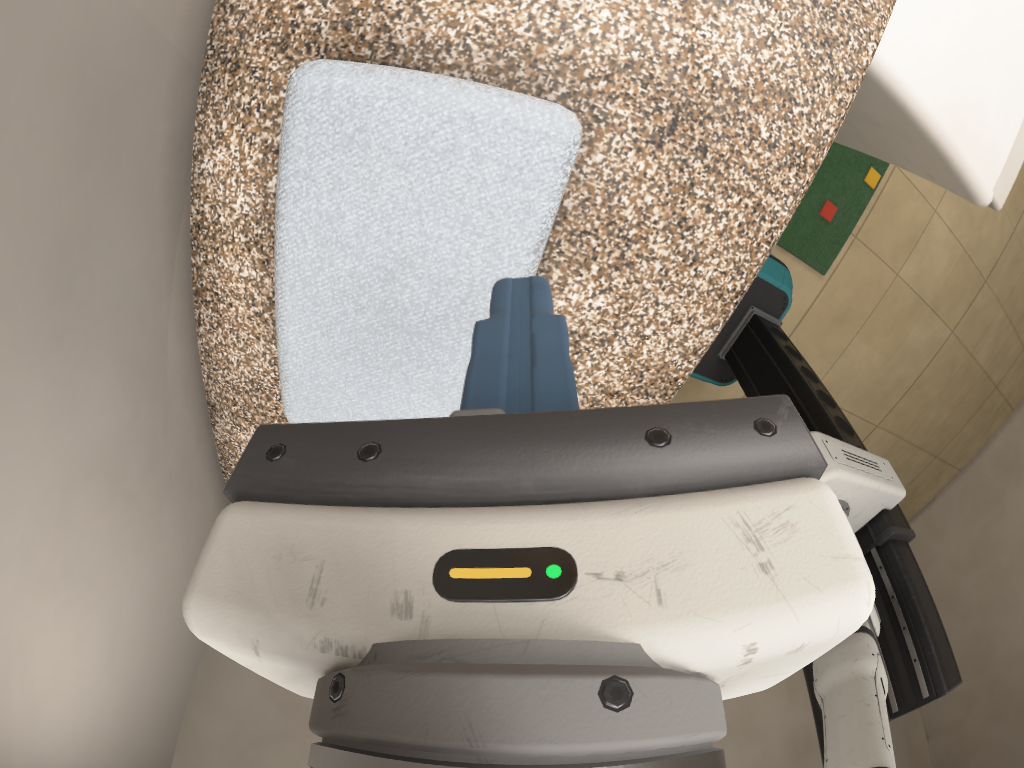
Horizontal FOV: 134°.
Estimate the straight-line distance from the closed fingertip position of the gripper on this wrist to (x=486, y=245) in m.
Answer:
0.104

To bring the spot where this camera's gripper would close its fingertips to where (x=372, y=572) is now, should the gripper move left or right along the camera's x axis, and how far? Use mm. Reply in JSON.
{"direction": "left", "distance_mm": 23}

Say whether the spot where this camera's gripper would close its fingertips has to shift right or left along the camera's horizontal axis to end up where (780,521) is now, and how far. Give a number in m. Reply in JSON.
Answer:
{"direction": "right", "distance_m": 0.035}

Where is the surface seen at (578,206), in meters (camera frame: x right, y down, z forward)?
(0.045, -0.119, 0.276)

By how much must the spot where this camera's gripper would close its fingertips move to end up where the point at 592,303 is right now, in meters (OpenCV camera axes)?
(0.056, -0.030, 0.161)

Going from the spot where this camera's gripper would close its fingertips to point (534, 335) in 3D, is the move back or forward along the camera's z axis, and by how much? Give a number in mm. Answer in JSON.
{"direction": "back", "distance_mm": 39}

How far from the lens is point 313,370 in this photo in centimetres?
31.1

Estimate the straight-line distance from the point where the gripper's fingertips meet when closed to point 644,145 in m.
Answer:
0.170

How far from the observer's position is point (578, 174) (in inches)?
10.29

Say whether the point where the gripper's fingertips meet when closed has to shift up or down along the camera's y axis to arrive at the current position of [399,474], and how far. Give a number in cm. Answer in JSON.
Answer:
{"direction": "down", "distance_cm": 4.6}

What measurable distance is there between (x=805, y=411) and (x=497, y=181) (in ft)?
2.860

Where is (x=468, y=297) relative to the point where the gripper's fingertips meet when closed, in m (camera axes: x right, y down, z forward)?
(-0.031, -0.024, 0.111)

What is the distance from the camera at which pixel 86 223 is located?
0.520 feet

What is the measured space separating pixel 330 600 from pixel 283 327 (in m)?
0.285

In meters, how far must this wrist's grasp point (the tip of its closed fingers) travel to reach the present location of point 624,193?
0.161

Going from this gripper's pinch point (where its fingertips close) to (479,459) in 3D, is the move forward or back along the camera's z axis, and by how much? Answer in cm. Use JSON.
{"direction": "back", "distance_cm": 8.9}

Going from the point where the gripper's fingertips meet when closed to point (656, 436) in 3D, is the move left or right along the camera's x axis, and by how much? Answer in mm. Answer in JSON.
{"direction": "right", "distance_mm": 20}

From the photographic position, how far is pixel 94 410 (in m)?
0.209

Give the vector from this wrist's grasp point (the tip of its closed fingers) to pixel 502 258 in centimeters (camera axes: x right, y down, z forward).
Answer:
(-1.0, -4.4, 9.4)

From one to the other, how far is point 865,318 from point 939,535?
2.422 meters
